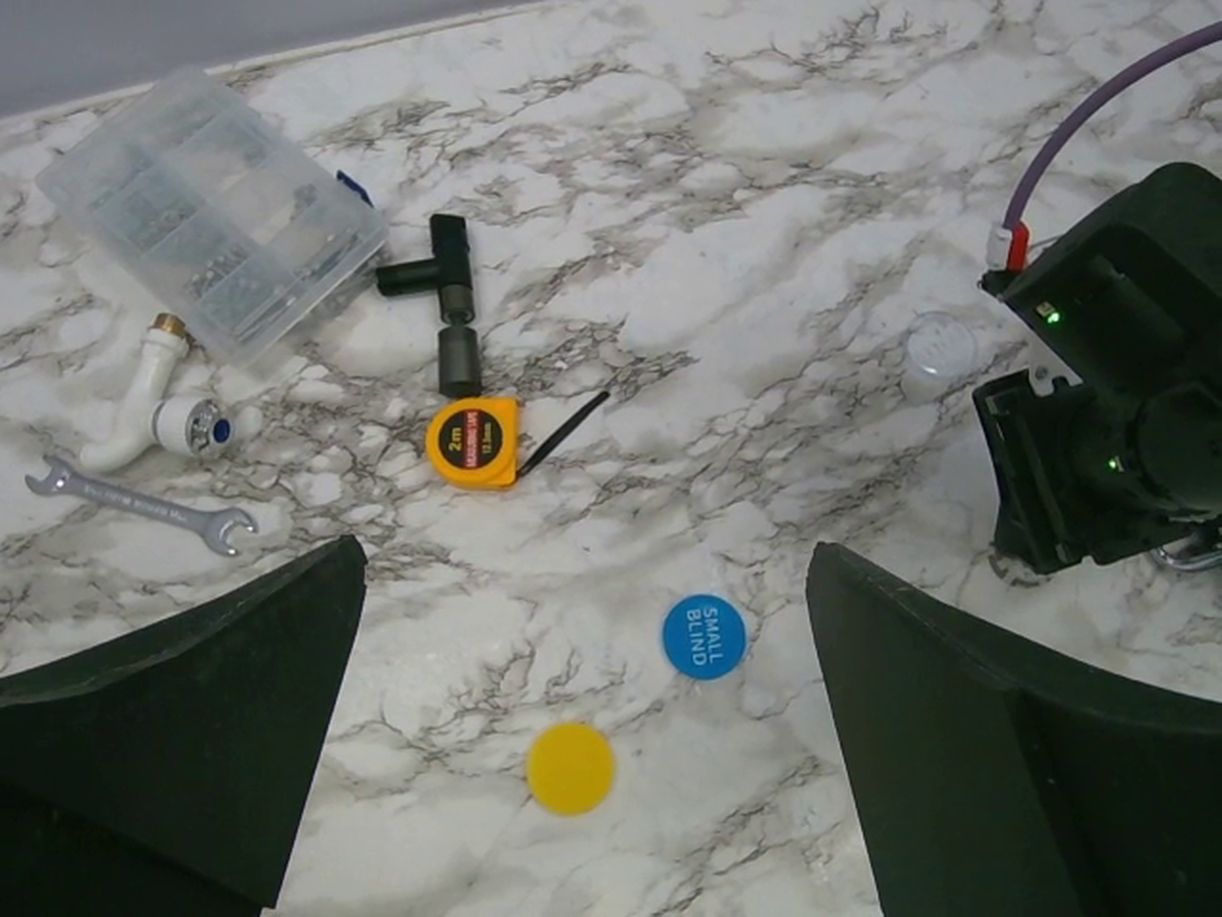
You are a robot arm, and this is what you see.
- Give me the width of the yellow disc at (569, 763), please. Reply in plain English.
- The real-world width of the yellow disc at (569, 763) is close to 2 inches.
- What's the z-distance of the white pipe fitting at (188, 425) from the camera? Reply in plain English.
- The z-distance from the camera to the white pipe fitting at (188, 425) is 17 inches.
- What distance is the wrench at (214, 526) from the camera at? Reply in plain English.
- The depth of the wrench at (214, 526) is 18 inches.
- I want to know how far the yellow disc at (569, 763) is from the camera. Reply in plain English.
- The estimated depth of the yellow disc at (569, 763) from the camera is 17 inches.
